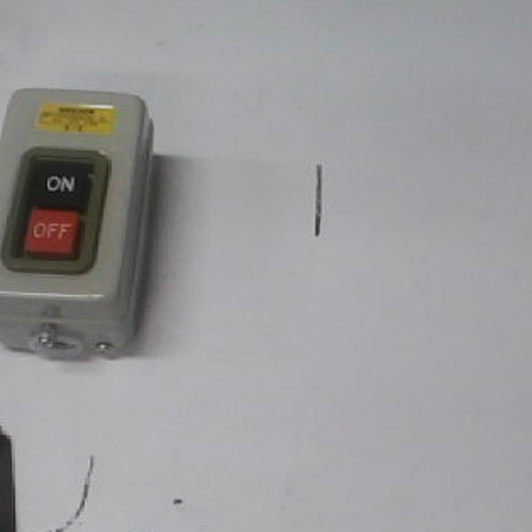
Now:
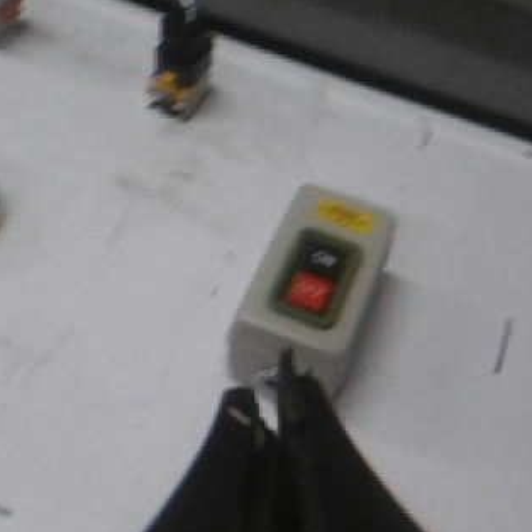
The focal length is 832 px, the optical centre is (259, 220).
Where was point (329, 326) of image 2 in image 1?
[87, 267]
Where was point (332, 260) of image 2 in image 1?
[73, 180]
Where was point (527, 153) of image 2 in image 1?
out of view
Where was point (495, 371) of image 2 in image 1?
[316, 233]
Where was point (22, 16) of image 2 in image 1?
out of view
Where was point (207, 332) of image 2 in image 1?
out of view
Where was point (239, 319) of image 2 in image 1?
out of view
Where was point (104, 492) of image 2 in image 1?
out of view
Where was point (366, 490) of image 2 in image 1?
on the gripper
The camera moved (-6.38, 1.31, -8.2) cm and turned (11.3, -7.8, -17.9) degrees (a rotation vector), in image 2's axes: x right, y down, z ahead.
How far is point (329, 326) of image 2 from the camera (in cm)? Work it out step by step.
In image 1: (87, 267)
Lens distortion: small
Corrected for the turn = (87, 267) rotated by (-11.3, 7.8, 17.9) degrees = (167, 392)
Disparity in x = 167 - 329 = -162 px
Pixels from centre = 167 - 259 = -92 px
Depth = (focal length * move right - pixels from centre * move ahead) / disparity = (832 * (-6.38) - (-92) * (-8.2)) / (-162) = (-5308.16 - 754.4) / (-162) = -6062.56 / (-162) = 37.4 cm
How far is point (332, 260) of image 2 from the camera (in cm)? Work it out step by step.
In image 1: (73, 180)
Lens distortion: small
Corrected for the turn = (73, 180) rotated by (-11.3, 7.8, 17.9) degrees = (183, 305)
Disparity in x = 183 - 332 = -149 px
Pixels from centre = 183 - 259 = -76 px
Depth = (focal length * move right - pixels from centre * move ahead) / disparity = (832 * (-6.38) - (-76) * (-8.2)) / (-149) = (-5308.16 - 623.2) / (-149) = -5931.36 / (-149) = 39.8 cm
